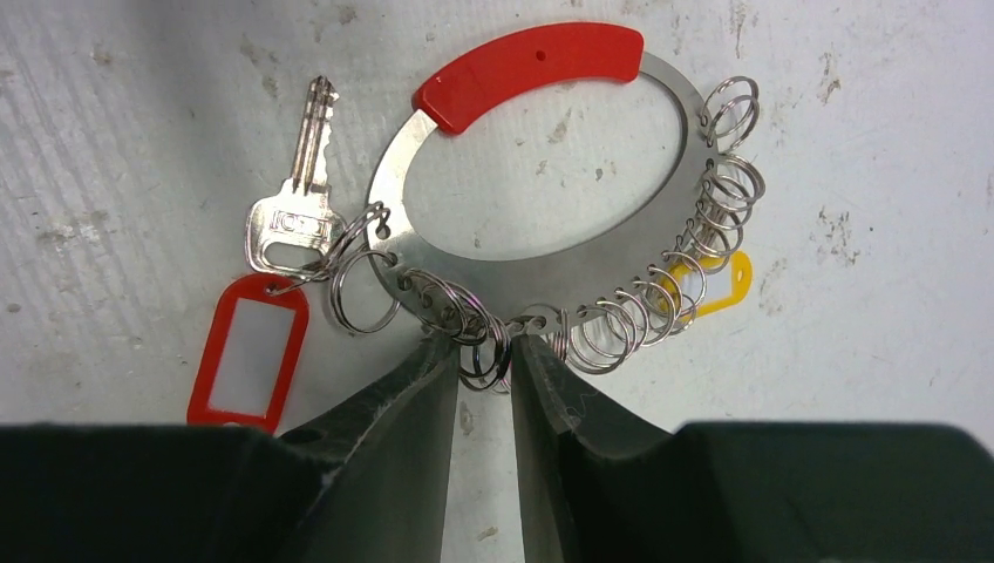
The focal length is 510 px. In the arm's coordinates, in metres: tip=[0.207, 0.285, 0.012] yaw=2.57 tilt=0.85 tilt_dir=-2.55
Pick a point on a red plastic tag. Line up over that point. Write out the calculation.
Red plastic tag: pixel (250, 353)
Spot straight below the gripper: (476, 339)
Offset right in the picture ≈ -0.061 m
Offset up in the picture ≈ 0.001 m
Picture right, in the arm's axes = (cos(yaw), sin(yaw)) = (cos(2.57), sin(2.57)) = (-0.841, 0.541)
Picture up, in the arm's axes = (-sin(yaw), cos(yaw)) = (-0.541, -0.841)
Move = offset right × picture right + offset up × picture up = -0.061 × (-0.841, 0.541) + 0.001 × (-0.541, -0.841) = (0.051, -0.034) m
Goal = tip + move = (0.207, 0.285) + (0.051, -0.034) = (0.258, 0.251) m
Distance to move = √(0.051² + (-0.034)²) = 0.061 m
Lined up already (within 0.02 m)? 0.061 ≥ 0.02, so no
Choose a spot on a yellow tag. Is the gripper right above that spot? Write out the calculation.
Yellow tag: pixel (716, 287)
Spot straight below the gripper: (476, 339)
Offset right in the picture ≈ 0.106 m
Offset up in the picture ≈ 0.010 m
Picture right, in the arm's axes = (cos(yaw), sin(yaw)) = (cos(2.57), sin(2.57)) = (-0.841, 0.541)
Picture up, in the arm's axes = (-sin(yaw), cos(yaw)) = (-0.541, -0.841)
Move = offset right × picture right + offset up × picture up = 0.106 × (-0.841, 0.541) + 0.010 × (-0.541, -0.841) = (-0.095, 0.049) m
Goal = tip + move = (0.207, 0.285) + (-0.095, 0.049) = (0.112, 0.334) m
Distance to move = √((-0.095)² + 0.049²) = 0.107 m
Lined up (within 0.02 m)? 0.107 ≥ 0.02, so no
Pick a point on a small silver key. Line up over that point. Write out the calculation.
Small silver key: pixel (292, 224)
Spot straight below the gripper: (476, 339)
Offset right in the picture ≈ -0.050 m
Offset up in the picture ≈ 0.035 m
Picture right, in the arm's axes = (cos(yaw), sin(yaw)) = (cos(2.57), sin(2.57)) = (-0.841, 0.541)
Picture up, in the arm's axes = (-sin(yaw), cos(yaw)) = (-0.541, -0.841)
Move = offset right × picture right + offset up × picture up = -0.050 × (-0.841, 0.541) + 0.035 × (-0.541, -0.841) = (0.023, -0.056) m
Goal = tip + move = (0.207, 0.285) + (0.023, -0.056) = (0.230, 0.229) m
Distance to move = √(0.023² + (-0.056)²) = 0.061 m
Lined up already (within 0.02 m)? 0.061 ≥ 0.02, so no
